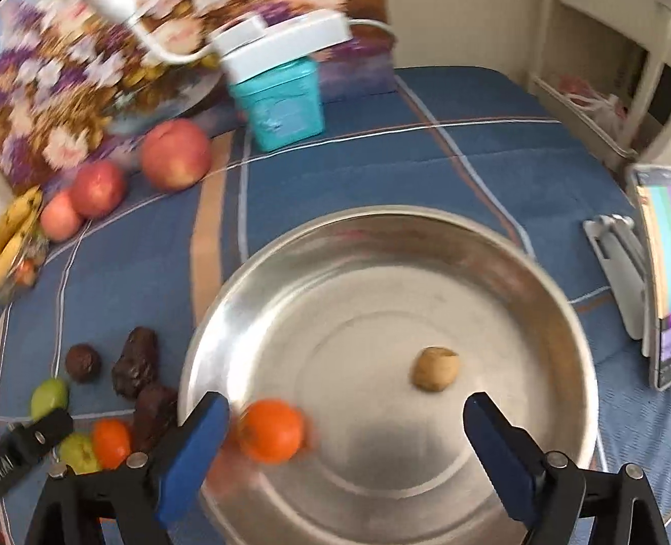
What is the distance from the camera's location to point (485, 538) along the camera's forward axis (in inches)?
4.00

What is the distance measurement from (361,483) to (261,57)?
0.321 m

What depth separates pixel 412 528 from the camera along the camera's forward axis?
0.121 m

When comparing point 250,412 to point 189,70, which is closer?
point 250,412

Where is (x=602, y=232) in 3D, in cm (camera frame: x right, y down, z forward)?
(22.4, -4.2, 19.0)

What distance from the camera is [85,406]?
0.182m

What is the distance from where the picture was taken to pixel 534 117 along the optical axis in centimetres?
28.9

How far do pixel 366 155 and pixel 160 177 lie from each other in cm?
19.7

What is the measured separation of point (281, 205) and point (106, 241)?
0.210m

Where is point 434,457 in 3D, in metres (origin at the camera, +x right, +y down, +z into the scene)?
(0.054, 0.100, 0.142)

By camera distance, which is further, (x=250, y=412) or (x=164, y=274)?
(x=164, y=274)

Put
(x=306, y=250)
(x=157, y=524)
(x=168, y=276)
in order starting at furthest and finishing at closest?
(x=168, y=276), (x=306, y=250), (x=157, y=524)

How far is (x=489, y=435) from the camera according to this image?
8.1cm

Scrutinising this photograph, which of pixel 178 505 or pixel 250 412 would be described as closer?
pixel 178 505

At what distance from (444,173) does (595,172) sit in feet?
0.617

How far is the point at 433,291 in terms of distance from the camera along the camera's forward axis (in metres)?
0.190

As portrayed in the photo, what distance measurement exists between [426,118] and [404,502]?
13.31 inches

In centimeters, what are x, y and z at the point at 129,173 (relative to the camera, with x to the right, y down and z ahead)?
(-27.4, -14.1, 33.8)

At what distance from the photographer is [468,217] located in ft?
0.709

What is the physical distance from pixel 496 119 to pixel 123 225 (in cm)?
42.4

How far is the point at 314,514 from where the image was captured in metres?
0.132

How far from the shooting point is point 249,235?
22.9 cm

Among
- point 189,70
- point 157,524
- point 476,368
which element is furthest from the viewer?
point 189,70
